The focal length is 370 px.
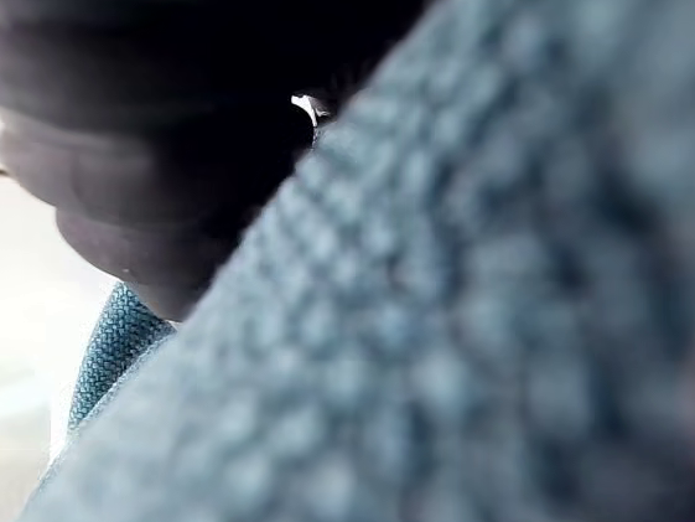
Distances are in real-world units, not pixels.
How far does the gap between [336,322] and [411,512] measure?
0.029m

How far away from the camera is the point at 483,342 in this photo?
0.055 metres

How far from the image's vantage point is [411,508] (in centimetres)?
5.1

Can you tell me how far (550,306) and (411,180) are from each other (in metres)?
0.029

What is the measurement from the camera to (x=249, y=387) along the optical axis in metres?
0.061

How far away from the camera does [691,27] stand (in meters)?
0.049

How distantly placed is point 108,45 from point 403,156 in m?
0.043

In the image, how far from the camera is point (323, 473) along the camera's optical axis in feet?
0.175

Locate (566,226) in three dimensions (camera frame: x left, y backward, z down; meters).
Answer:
(-0.032, -0.054, -0.005)

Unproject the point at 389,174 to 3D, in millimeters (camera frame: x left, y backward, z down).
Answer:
(-7, -64, -15)

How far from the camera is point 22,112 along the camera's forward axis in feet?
0.164

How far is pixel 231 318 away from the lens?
43mm

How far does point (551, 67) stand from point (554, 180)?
0.056ft

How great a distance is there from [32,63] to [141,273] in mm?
33

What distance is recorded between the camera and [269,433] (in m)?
0.057

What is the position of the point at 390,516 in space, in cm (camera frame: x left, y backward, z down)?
(-0.6, -5.0, 3.5)

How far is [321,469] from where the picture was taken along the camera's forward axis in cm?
5.4

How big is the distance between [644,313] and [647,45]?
0.036 meters
